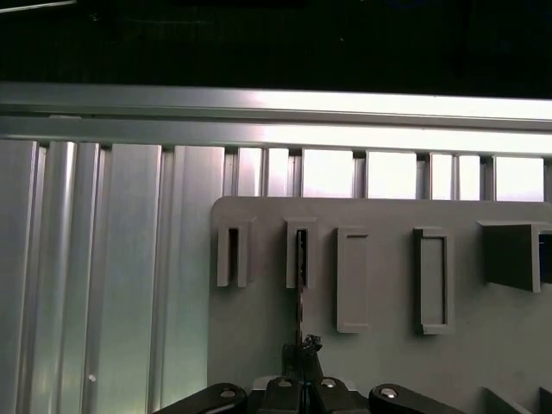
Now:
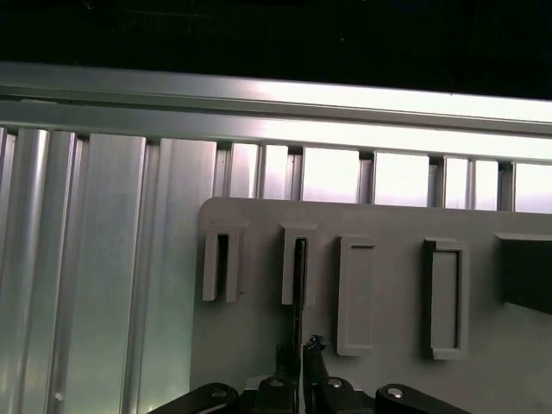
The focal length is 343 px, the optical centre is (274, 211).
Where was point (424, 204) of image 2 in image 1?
[413, 197]
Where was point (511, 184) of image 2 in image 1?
[492, 176]
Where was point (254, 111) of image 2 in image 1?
[258, 118]
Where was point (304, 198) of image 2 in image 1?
[304, 195]
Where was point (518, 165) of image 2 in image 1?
[498, 158]
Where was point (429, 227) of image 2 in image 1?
[418, 217]
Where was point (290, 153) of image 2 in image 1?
[290, 154]
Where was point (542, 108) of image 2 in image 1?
[517, 106]
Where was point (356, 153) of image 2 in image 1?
[350, 152]
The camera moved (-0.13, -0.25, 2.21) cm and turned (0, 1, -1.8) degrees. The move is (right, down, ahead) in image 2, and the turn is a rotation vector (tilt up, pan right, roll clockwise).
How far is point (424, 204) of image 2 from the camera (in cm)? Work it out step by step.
In image 1: (413, 197)
Lens distortion: small
With the camera's turn undone = (413, 197) rotated by (0, -1, 1.8) degrees = (406, 201)
Parallax in x = 406 - 424 = -18 px
Pixels from centre = 406 - 274 = 132 px
Depth = (focal length * move right - pixels from centre * move ahead) / parallax = (343 * (-0.13) - 132 * 2.21) / (-18) = (-44.59 - 291.72) / (-18) = -336.31 / (-18) = 18.7 cm
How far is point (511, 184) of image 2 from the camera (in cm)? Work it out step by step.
In image 1: (492, 176)
Lens distortion: small
With the camera's turn undone = (492, 176) rotated by (0, -1, 1.8) degrees = (485, 183)
Parallax in x = 485 - 511 = -26 px
Pixels from centre = 485 - 274 = 211 px
Depth = (focal length * move right - pixels from centre * move ahead) / parallax = (343 * (-0.13) - 211 * 2.21) / (-26) = (-44.59 - 466.31) / (-26) = -510.9 / (-26) = 19.6 cm
